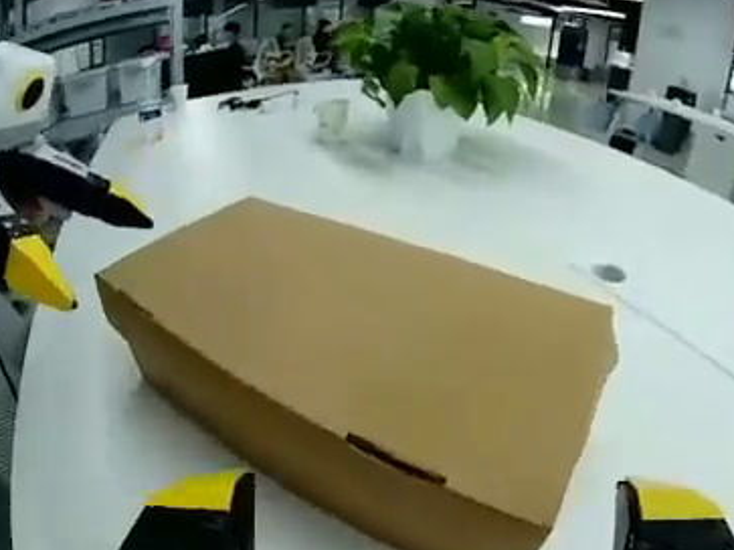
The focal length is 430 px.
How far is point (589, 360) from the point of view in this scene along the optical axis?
18.3cm

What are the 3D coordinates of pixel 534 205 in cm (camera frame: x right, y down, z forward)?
(24.2, -10.3, 58.3)

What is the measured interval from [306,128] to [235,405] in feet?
2.859

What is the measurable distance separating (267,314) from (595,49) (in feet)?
20.626

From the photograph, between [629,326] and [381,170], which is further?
[381,170]

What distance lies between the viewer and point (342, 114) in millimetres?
825

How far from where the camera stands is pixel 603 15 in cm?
441.8

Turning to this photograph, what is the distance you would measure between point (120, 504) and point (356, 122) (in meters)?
0.969

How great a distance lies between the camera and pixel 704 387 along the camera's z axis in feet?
0.885

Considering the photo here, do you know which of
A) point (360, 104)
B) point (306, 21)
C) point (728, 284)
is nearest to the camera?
point (728, 284)

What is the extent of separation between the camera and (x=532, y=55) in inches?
25.17

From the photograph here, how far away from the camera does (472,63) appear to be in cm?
60.7

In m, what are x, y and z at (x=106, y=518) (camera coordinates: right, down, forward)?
(-0.168, 0.145, 0.196)

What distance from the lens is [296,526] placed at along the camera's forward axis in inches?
8.13

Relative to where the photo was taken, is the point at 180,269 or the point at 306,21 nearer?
the point at 180,269

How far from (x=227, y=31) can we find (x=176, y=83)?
153.04 inches

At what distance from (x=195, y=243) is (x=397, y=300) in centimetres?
15.1

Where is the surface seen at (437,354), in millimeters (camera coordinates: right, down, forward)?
(32, 36, 190)

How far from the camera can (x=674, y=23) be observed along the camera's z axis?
3.533m

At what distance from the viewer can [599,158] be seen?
853 mm

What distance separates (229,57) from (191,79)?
329 mm

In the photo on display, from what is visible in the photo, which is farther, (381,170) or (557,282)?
(381,170)

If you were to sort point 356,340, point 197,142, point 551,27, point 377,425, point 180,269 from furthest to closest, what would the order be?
point 551,27
point 197,142
point 180,269
point 356,340
point 377,425
